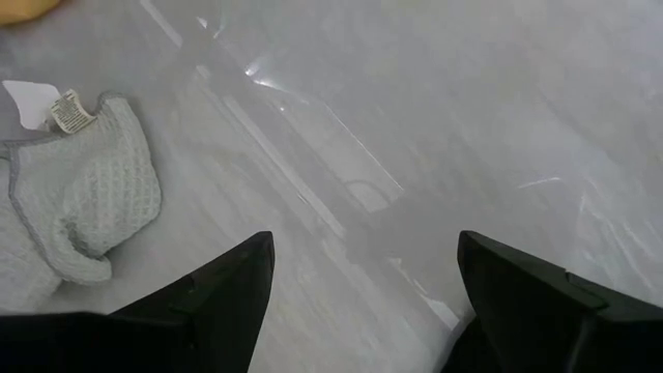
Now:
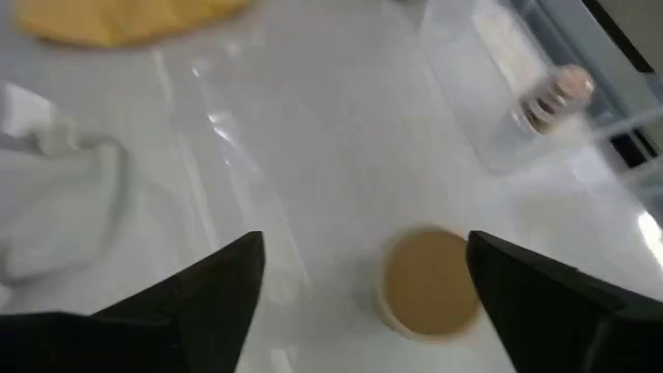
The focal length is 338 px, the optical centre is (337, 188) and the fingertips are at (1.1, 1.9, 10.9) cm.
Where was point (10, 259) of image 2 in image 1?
[84, 232]
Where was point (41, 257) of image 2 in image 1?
[109, 225]
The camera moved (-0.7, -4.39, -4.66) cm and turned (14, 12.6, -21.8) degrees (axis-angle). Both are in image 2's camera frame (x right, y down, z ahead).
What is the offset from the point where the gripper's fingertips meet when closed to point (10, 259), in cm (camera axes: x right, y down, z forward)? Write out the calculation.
In image 1: (84, 232)
Lens distortion: small
Without the rotation = (84, 232) rotated by (-14, -12.6, 21.8) degrees = (-83, 196)
Parallax in x = -83 - 10 = -93 px
Pixels from centre = -83 - 337 = -420 px
Depth = (focal length * move right - pixels from centre * move ahead) / parallax = (338 * (-0.7) - (-420) * (-4.66)) / (-93) = (-236.6 - 1957.2) / (-93) = -2193.8 / (-93) = 23.6 cm
Right of the camera ~ -23.1 cm
Down from the camera ~ 5.0 cm
From the fingertips = (right, down, depth) - fingertips = (-23.1, 5.0, 23.6) - (1.1, 1.9, 10.9) = (-24.2, 3.1, 12.7) cm
Is that point where the fingertips would close? no
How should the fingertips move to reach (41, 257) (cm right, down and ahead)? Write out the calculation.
In image 1: (109, 225)
Lens distortion: small
Without the rotation = (109, 225) rotated by (-14, -12.6, 21.8) degrees = (-42, 200)
Parallax in x = -42 - 41 = -83 px
Pixels from centre = -42 - 337 = -379 px
Depth = (focal length * move right - pixels from centre * move ahead) / parallax = (338 * (-0.7) - (-379) * (-4.66)) / (-83) = (-236.6 - 1766.14) / (-83) = -2002.74 / (-83) = 24.1 cm
Right of the camera ~ -21.4 cm
Down from the camera ~ 5.0 cm
From the fingertips = (right, down, depth) - fingertips = (-21.4, 5.0, 24.1) - (1.1, 1.9, 10.9) = (-22.5, 3.1, 13.2) cm
Is that point where the fingertips would close? no
